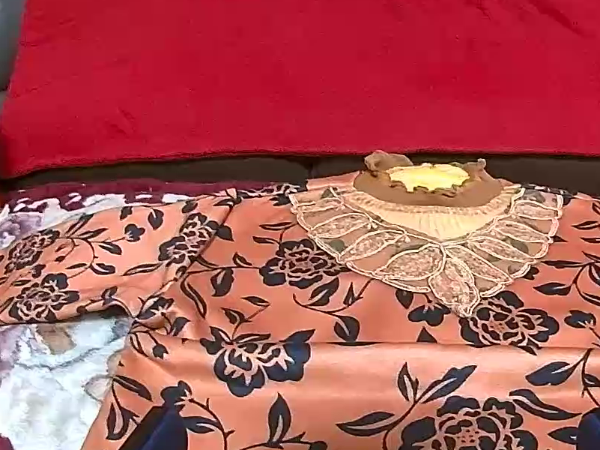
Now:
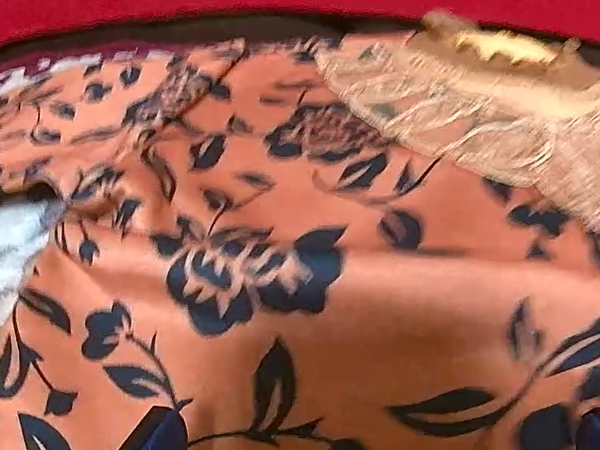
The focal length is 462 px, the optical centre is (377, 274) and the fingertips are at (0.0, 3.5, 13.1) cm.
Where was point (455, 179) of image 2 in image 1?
[381, 292]
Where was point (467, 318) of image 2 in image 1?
[376, 376]
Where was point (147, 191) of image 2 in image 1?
[189, 311]
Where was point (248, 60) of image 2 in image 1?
[241, 204]
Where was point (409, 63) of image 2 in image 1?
[355, 202]
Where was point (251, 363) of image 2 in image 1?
[266, 409]
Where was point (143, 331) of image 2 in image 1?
[200, 396]
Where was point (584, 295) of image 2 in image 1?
[446, 358]
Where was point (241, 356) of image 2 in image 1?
[260, 406]
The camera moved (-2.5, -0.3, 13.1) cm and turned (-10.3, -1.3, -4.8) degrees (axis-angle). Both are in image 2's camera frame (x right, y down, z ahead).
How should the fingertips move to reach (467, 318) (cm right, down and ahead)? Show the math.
Match in image 1: (376, 376)
Lens distortion: small
Corrected for the turn = (376, 376) rotated by (10.3, 1.3, 4.8) degrees = (381, 291)
Parallax in x = 381 - 467 = -86 px
Pixels from centre = 381 - 377 = 4 px
Depth = (focal length · move right - pixels from centre · move ahead) / parallax = (462 · (-2.5) - 4 · 13.1) / (-86) = (-1155 - 52.4) / (-86) = -1207.4 / (-86) = 14.0 cm
Right of the camera = (x - centre x) · depth / focal length = (467 - 377) · 14.0 / 462 = 2.7 cm
Down from the camera = (y - centre y) · depth / focal length = (318 - 274) · 14.0 / 462 = 1.3 cm
Offset = (right, down, depth) - fingertips = (2.7, 1.3, 14.0) - (0.0, 3.5, 13.1) = (2.7, -2.2, 0.9) cm
Between the fingers? no
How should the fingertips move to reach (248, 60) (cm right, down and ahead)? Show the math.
Match in image 1: (241, 204)
Lens distortion: too large to triangulate
Depth by eye ≈ 28.8 cm
Right of the camera ≈ -9.0 cm
Down from the camera ≈ -14.9 cm
Offset = (right, down, depth) - fingertips = (-9.0, -14.9, 28.8) - (0.0, 3.5, 13.1) = (-9.0, -18.4, 15.7) cm
Between the fingers? no
